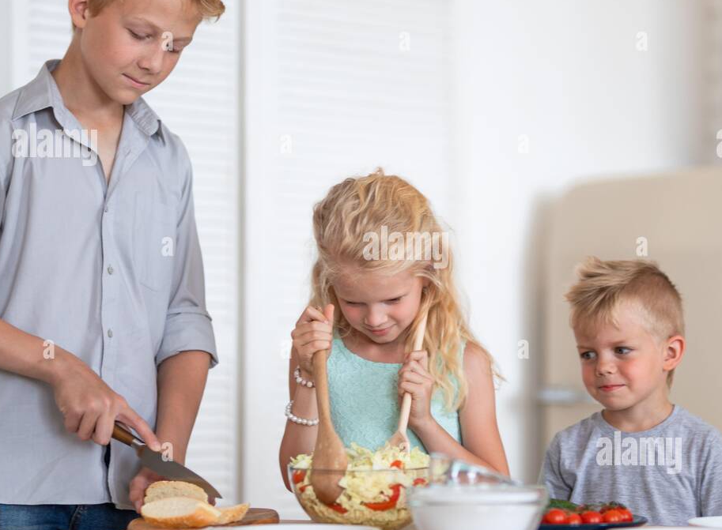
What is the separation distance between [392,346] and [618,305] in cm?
37

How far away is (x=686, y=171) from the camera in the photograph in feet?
11.2

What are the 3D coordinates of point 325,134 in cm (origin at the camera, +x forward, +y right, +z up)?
(327, -9, 35)

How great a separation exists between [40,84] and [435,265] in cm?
64

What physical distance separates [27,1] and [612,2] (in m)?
2.01

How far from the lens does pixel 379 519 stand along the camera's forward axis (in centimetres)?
141

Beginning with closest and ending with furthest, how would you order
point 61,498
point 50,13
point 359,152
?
1. point 61,498
2. point 50,13
3. point 359,152

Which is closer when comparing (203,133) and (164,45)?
(164,45)

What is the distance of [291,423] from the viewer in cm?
183

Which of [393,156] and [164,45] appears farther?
[393,156]

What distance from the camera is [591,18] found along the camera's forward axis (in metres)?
3.93

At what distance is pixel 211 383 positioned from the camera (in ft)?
9.91

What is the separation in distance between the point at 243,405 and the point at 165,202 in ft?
4.10

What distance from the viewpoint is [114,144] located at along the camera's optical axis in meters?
1.87

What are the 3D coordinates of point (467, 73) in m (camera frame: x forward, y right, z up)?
(3.59, 0.31, 0.56)

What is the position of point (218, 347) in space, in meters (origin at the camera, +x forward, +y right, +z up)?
(3.05, -0.35, -0.20)

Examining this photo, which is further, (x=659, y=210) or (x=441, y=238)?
(x=659, y=210)

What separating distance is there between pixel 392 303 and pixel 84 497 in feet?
1.69

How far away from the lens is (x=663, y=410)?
197 cm

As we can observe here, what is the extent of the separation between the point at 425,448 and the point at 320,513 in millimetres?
360

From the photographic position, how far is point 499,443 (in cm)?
186

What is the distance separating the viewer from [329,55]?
3286 mm

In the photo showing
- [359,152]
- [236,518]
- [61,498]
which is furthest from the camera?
[359,152]
